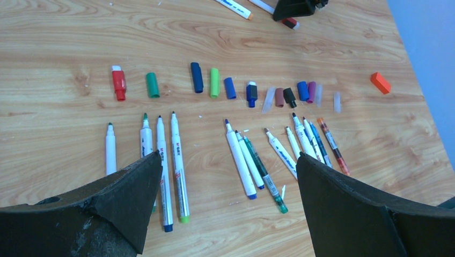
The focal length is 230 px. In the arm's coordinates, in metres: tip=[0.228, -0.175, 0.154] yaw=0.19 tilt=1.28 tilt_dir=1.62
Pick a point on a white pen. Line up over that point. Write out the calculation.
White pen: at (179, 166)
Where the gripper would land: (178, 182)
Error right in the image: about 0.000 m
Error up in the image: about 0.019 m
Image right, in the arm's axes = (cos(yaw), sin(yaw)) = (cos(0.19), sin(0.19)) = (0.982, 0.189)
Image up, in the arm's axes = (-sin(yaw), cos(yaw)) = (-0.189, 0.982)
Move = error right * image right + error up * image up = 0.000 * (0.982, 0.189) + 0.019 * (-0.189, 0.982) = (-0.004, 0.019) m
Goal = tip + move = (0.228, -0.175) + (-0.004, 0.019) = (0.224, -0.156) m
Distance to move = sqrt((-0.004)^2 + 0.019^2) = 0.019 m
Already lined up (within 0.02 m)? 0.019 < 0.02, so yes
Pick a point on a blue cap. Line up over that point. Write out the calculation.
Blue cap: at (229, 87)
Where the gripper would land: (178, 182)
Error right in the image: about 0.061 m
Error up in the image: about 0.139 m
Image right, in the arm's axes = (cos(yaw), sin(yaw)) = (cos(0.19), sin(0.19)) = (0.982, 0.189)
Image up, in the arm's axes = (-sin(yaw), cos(yaw)) = (-0.189, 0.982)
Move = error right * image right + error up * image up = 0.061 * (0.982, 0.189) + 0.139 * (-0.189, 0.982) = (0.034, 0.148) m
Goal = tip + move = (0.228, -0.175) + (0.034, 0.148) = (0.262, -0.027) m
Distance to move = sqrt(0.034^2 + 0.148^2) = 0.152 m
Already lined up (within 0.02 m)? 0.152 >= 0.02, so no
